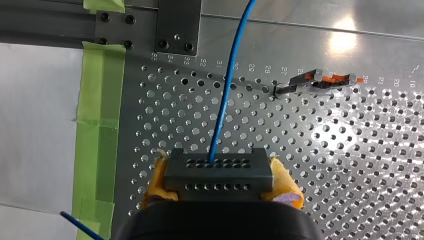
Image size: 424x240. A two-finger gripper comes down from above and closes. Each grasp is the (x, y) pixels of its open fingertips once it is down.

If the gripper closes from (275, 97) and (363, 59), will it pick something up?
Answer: Yes

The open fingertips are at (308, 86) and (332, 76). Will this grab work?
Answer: No

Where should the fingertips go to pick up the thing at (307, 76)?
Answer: [[317, 100], [323, 62]]

